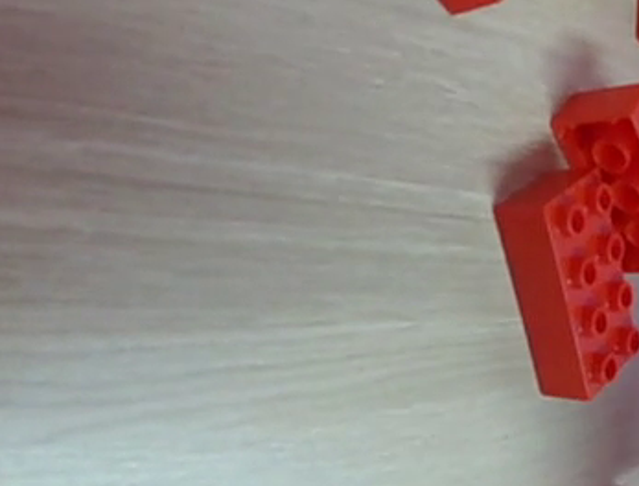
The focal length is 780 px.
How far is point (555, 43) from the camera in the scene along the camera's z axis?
0.785 ft

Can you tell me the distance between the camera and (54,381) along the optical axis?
14.4 cm

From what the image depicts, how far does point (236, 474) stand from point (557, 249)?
105mm

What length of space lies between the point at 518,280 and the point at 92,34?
0.455ft

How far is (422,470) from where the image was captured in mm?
204

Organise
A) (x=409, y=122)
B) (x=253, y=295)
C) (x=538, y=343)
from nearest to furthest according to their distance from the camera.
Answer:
(x=253, y=295)
(x=409, y=122)
(x=538, y=343)

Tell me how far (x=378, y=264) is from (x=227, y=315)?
45mm

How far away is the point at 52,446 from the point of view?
0.471ft

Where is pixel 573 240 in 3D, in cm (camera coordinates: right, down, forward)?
(7.2, 0.0, 21.3)

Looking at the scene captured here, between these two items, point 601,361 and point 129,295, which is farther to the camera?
point 601,361

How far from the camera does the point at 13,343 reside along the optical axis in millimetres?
139

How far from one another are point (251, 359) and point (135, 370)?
28 mm

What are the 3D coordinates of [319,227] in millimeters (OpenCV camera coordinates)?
(0, -4, 183)

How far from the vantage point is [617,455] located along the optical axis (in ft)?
0.87

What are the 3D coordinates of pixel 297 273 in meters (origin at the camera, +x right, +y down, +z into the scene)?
(-0.005, 0.007, 0.179)

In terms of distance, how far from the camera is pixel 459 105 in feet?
0.69

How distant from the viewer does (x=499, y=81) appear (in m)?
0.22

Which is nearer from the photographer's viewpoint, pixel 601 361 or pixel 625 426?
pixel 601 361

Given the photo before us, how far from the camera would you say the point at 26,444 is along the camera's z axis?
14.1 cm

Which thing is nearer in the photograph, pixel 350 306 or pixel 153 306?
pixel 153 306

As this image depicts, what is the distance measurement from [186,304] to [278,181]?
0.117 ft

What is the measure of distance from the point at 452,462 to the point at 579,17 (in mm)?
154

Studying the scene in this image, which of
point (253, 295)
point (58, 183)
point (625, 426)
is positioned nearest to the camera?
point (58, 183)
